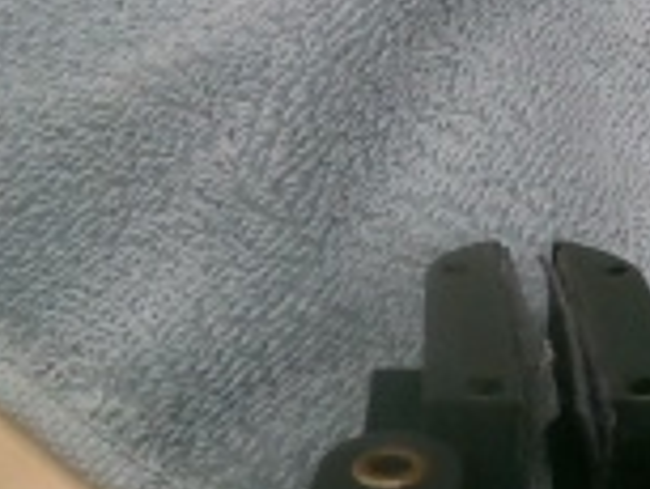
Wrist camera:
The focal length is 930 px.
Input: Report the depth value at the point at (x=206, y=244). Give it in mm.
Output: 136 millimetres
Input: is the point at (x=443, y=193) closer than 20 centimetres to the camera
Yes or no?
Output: Yes
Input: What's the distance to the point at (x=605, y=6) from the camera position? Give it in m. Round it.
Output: 0.17 metres
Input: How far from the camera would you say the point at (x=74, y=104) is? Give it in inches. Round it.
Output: 6 inches
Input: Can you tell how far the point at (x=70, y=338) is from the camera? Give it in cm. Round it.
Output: 13 centimetres
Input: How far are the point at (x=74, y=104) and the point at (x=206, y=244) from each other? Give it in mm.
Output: 35 millimetres
